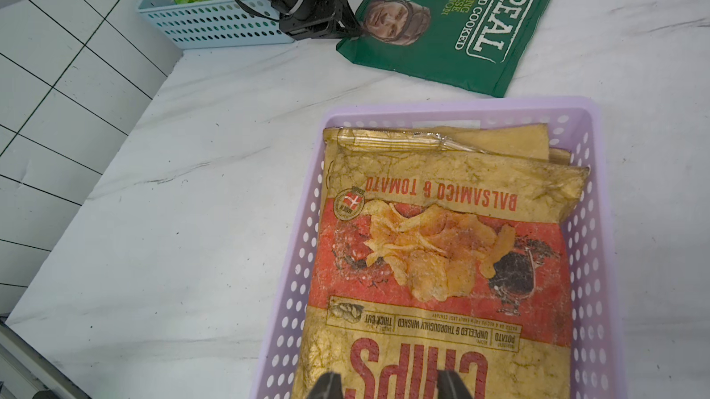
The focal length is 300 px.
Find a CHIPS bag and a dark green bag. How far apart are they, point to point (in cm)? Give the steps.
CHIPS bag: pixel (440, 284), depth ~ 24.7 cm
Dark green bag: pixel (448, 26), depth ~ 43.3 cm
Difference across the image ~ 31.2 cm
Depth difference = 43.3 - 24.7 = 18.6 cm
Straight-line distance = sqrt(difference across the image**2 + depth difference**2) = sqrt(31.2**2 + 18.6**2) = 36.3 cm
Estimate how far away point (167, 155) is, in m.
0.49
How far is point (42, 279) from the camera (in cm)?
45.5
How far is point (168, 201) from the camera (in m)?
0.45
